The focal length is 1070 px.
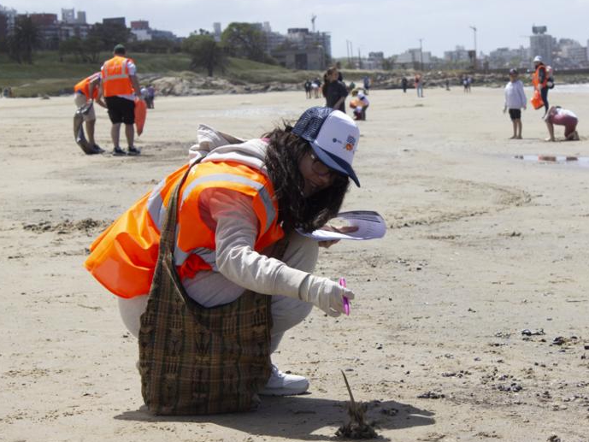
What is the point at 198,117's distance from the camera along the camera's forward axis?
3451 cm

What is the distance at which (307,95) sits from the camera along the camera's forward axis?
6964cm

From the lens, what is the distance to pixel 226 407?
4.33 m

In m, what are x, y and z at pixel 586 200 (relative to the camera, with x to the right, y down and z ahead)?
(2.94, -0.21, 10.74)

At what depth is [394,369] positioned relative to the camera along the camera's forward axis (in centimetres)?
494

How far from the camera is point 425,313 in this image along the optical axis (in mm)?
6065

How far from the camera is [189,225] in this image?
406 centimetres

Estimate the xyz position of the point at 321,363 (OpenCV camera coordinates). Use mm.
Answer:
(127, 686, 5147)

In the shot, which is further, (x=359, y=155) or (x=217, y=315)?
(x=359, y=155)

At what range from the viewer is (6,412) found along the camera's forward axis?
4396mm

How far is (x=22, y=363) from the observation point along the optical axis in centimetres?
518

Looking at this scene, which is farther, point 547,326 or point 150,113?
point 150,113

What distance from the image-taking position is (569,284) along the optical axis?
22.1ft

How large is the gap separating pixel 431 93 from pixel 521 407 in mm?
68760

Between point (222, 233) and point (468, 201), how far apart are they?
7.39 meters

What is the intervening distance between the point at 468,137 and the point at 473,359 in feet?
52.6

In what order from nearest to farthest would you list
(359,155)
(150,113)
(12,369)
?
(12,369)
(359,155)
(150,113)

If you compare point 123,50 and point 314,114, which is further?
point 123,50

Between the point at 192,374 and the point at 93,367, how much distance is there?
1.04 metres

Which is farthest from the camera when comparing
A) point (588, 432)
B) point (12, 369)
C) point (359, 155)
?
point (359, 155)

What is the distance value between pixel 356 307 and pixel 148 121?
25927 millimetres

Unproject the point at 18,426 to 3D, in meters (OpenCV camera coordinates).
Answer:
(-1.08, 0.80, 4.20)

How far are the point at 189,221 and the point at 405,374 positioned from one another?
4.55 ft
